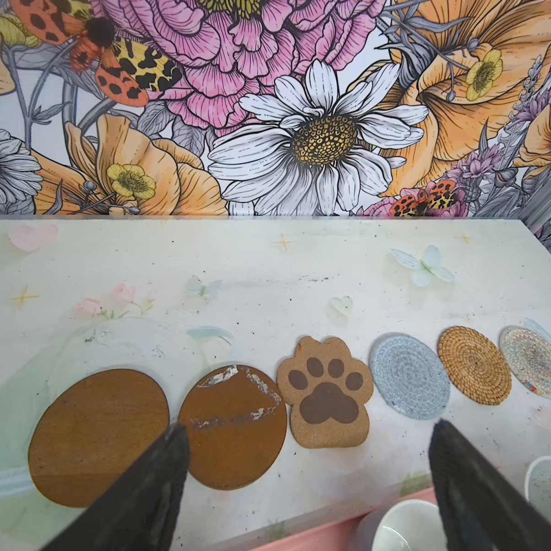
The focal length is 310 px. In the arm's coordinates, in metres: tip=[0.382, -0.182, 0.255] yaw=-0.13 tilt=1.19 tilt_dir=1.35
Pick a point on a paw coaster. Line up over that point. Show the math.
Paw coaster: at (323, 381)
Spot straight below the gripper: (251, 515)
Error right in the image ≈ 0.070 m
Error up in the image ≈ 0.120 m
Image right, in the arm's axes = (cos(yaw), sin(yaw)) = (cos(-0.13), sin(-0.13)) = (0.992, -0.130)
Image up, in the arm's axes = (-sin(yaw), cos(yaw)) = (0.130, 0.992)
Move = error right × image right + error up × image up = 0.070 × (0.992, -0.130) + 0.120 × (0.130, 0.992) = (0.085, 0.110) m
Goal = tip + move = (0.382, -0.182) + (0.085, 0.110) = (0.467, -0.072) m
Distance to move = √(0.085² + 0.110²) = 0.139 m
Lined up before moving (within 0.02 m)? 0.139 ≥ 0.02, so no
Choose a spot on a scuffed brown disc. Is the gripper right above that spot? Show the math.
Scuffed brown disc: at (103, 421)
Spot straight below the gripper: (251, 515)
Error right in the image ≈ -0.146 m
Error up in the image ≈ 0.064 m
Image right, in the arm's axes = (cos(yaw), sin(yaw)) = (cos(-0.13), sin(-0.13)) = (0.992, -0.130)
Image up, in the arm's axes = (-sin(yaw), cos(yaw)) = (0.130, 0.992)
Move = error right × image right + error up × image up = -0.146 × (0.992, -0.130) + 0.064 × (0.130, 0.992) = (-0.137, 0.082) m
Goal = tip + move = (0.382, -0.182) + (-0.137, 0.082) = (0.245, -0.100) m
Distance to move = √((-0.137)² + 0.082²) = 0.160 m
Lined up (within 0.02 m)? 0.160 ≥ 0.02, so no
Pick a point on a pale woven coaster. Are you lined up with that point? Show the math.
Pale woven coaster: at (476, 368)
Spot straight below the gripper: (251, 515)
Error right in the image ≈ 0.294 m
Error up in the image ≈ 0.158 m
Image right, in the arm's axes = (cos(yaw), sin(yaw)) = (cos(-0.13), sin(-0.13)) = (0.992, -0.130)
Image up, in the arm's axes = (-sin(yaw), cos(yaw)) = (0.130, 0.992)
Move = error right × image right + error up × image up = 0.294 × (0.992, -0.130) + 0.158 × (0.130, 0.992) = (0.312, 0.119) m
Goal = tip + move = (0.382, -0.182) + (0.312, 0.119) = (0.694, -0.063) m
Distance to move = √(0.312² + 0.119²) = 0.334 m
Lined up (within 0.02 m)? 0.334 ≥ 0.02, so no
